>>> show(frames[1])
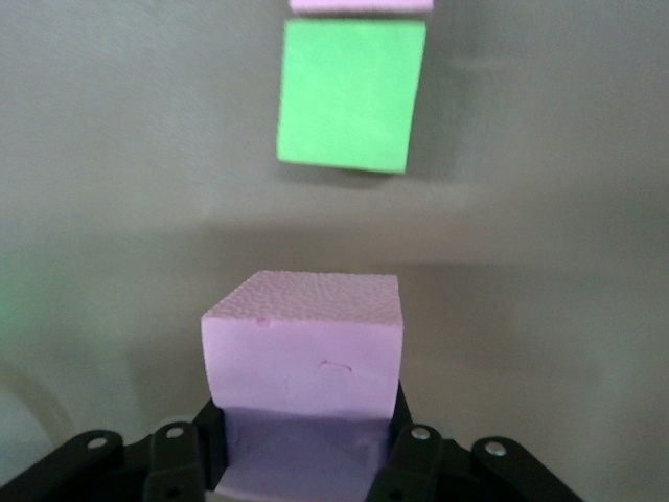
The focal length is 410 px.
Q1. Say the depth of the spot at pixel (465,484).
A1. 10.3 centimeters

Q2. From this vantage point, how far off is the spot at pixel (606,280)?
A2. 24.2 centimeters

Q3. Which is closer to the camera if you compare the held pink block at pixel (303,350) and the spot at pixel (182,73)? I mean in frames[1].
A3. The held pink block at pixel (303,350)

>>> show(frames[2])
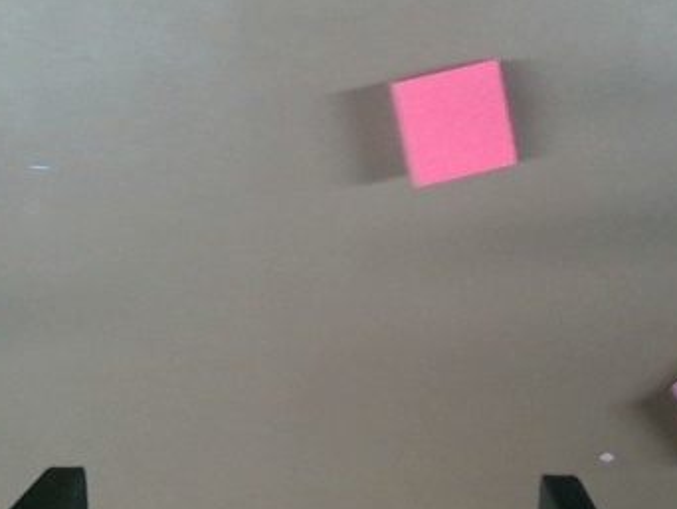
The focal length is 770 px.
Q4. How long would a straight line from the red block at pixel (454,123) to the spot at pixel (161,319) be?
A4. 23.7 centimeters

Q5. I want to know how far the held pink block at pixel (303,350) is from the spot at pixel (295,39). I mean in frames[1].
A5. 13.1 centimeters

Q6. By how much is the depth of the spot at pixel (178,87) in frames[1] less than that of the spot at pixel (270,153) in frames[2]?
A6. 24.8 centimeters

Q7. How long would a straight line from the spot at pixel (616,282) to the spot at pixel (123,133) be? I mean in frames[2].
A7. 33.9 centimeters

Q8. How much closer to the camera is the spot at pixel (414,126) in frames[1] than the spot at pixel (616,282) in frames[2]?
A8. 28.5 centimeters

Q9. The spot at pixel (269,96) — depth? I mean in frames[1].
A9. 23.8 centimeters

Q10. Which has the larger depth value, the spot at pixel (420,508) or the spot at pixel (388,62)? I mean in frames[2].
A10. The spot at pixel (420,508)

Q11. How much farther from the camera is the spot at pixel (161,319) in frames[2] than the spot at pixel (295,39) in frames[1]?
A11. 35.1 centimeters

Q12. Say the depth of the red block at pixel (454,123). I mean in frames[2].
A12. 42.7 centimeters

